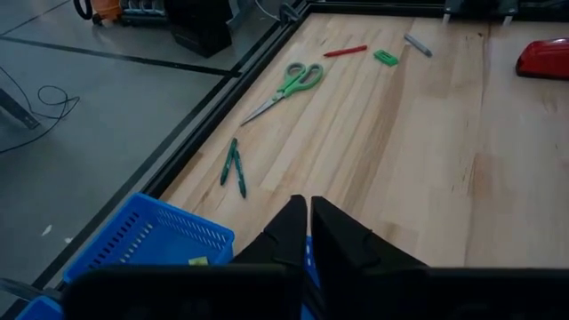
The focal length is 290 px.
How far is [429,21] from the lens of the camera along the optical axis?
0.603 metres

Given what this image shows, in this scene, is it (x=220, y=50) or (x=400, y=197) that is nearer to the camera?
(x=400, y=197)

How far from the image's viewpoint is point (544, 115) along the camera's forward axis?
400mm

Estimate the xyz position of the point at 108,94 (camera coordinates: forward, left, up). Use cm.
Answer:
(226.1, 141.3, 53.8)

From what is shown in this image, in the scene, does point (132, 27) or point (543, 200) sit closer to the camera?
point (543, 200)

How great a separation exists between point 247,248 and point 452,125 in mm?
433

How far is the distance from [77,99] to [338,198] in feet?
8.711

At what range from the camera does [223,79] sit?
2.131m

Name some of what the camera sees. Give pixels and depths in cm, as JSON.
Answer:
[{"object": "stapler", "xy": [544, 59], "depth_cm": 42.9}]

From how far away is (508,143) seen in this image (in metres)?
0.379

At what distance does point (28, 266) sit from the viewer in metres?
1.371

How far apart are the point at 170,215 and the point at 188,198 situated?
2.67 inches

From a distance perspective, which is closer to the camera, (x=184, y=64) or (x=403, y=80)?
(x=403, y=80)

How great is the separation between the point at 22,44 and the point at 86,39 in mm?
774

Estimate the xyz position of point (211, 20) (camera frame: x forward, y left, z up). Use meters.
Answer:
(2.226, 0.585, 1.103)

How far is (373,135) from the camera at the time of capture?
1.397 ft

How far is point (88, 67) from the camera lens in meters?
2.610

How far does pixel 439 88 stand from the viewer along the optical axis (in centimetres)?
46.8
